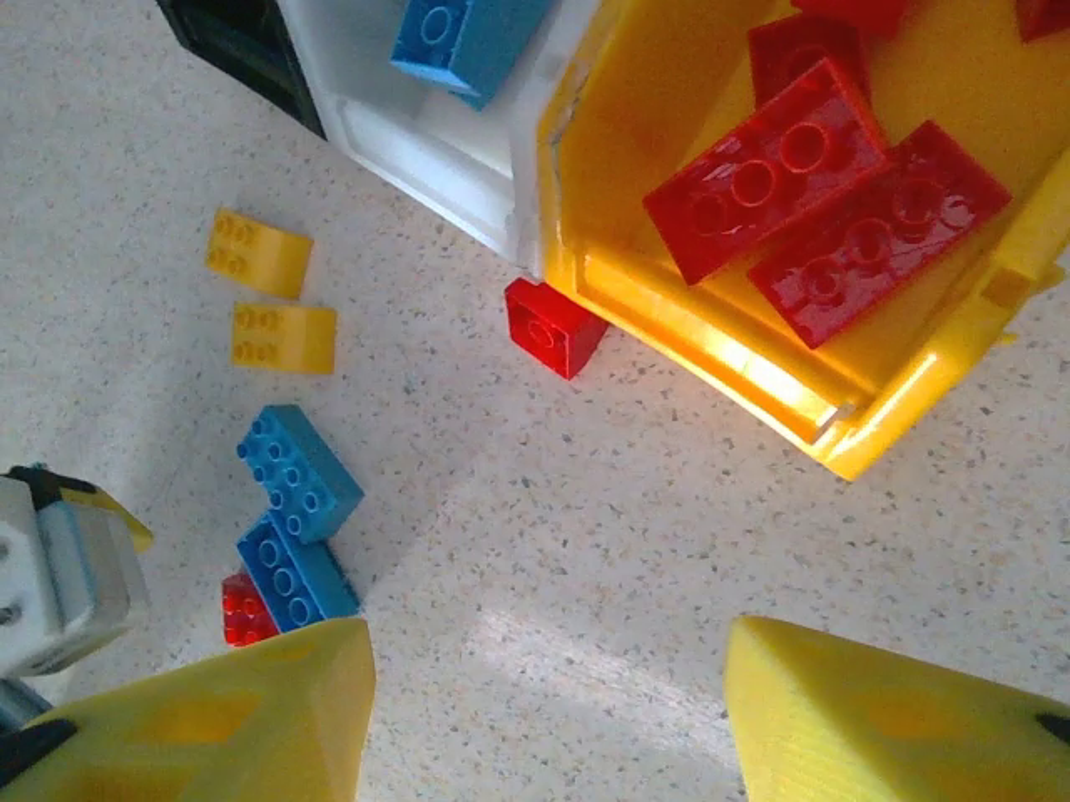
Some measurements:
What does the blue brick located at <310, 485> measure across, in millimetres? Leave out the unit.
34
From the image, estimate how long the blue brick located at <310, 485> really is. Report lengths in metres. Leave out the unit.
0.066
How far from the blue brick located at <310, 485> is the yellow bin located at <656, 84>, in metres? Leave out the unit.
0.223
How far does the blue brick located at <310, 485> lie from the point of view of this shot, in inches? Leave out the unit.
12.0
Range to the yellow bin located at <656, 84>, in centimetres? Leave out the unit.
18.9
